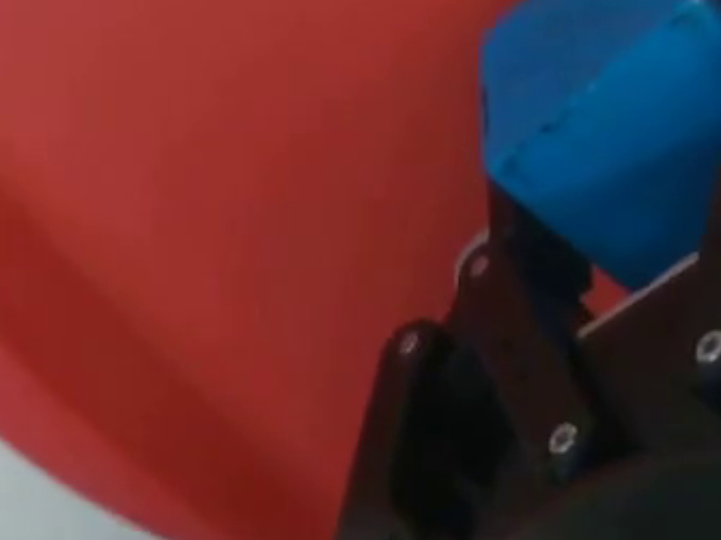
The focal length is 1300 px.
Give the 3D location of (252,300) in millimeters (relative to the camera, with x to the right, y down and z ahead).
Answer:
(-28, 8, 348)

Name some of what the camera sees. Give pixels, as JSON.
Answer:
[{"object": "block", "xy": [614, 108]}]

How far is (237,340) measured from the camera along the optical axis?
356 mm

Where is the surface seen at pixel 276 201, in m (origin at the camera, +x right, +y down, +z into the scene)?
(-0.021, -0.017, 0.330)

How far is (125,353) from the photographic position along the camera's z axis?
351 mm

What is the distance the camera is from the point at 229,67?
0.31m

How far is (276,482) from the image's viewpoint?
0.38 meters

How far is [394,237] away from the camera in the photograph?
0.33 m

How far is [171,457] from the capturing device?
14.13 inches

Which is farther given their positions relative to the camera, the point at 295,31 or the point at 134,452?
the point at 134,452

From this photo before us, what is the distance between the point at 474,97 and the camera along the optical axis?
1.010ft

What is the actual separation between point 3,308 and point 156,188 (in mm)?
47

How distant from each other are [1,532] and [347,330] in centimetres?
13.5

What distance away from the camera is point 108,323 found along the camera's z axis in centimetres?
34.8

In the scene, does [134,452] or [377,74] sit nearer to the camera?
[377,74]

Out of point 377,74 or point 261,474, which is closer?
point 377,74

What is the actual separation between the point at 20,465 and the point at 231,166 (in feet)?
0.41
